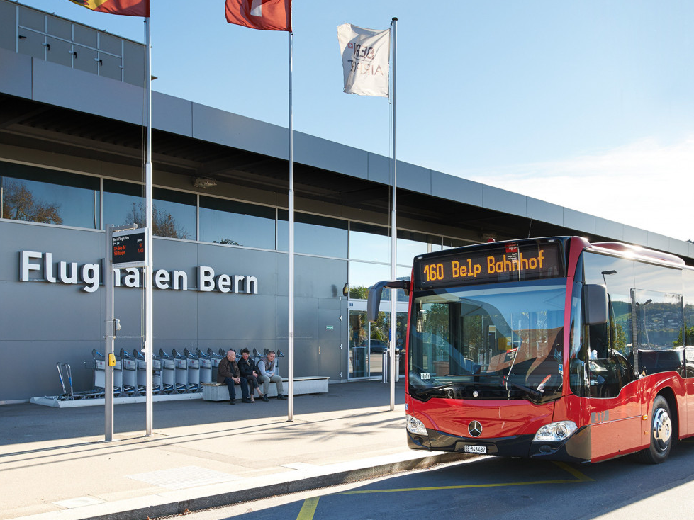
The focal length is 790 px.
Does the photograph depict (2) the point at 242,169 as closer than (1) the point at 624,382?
No

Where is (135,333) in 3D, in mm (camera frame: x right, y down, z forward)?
(-5380, 1854, 20204)

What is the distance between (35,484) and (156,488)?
136cm

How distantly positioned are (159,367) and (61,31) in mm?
10025

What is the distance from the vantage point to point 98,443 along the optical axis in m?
11.8

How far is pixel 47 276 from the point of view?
18378mm

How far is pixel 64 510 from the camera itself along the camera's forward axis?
7.41m

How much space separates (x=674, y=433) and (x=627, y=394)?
2054 mm

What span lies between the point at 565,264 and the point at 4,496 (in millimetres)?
6416

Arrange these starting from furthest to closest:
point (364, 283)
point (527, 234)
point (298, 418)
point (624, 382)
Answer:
point (527, 234), point (364, 283), point (298, 418), point (624, 382)

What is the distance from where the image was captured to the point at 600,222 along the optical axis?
105ft

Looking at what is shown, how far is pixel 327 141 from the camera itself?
803 inches

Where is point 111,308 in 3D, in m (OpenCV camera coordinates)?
(-3.54, 0.72, 11.95)

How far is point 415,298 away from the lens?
1019 centimetres

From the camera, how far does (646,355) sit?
32.3 feet

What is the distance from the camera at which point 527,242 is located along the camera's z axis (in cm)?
927

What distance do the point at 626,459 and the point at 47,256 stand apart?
13.4 metres

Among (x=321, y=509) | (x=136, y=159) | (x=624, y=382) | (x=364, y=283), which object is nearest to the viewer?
(x=321, y=509)

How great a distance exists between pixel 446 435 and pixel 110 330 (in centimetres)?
549

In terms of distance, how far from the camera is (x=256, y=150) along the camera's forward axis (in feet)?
61.1

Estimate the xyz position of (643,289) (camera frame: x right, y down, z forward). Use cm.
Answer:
(382, 38, 1007)

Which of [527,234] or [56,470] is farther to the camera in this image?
[527,234]

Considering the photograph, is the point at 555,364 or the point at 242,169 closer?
the point at 555,364
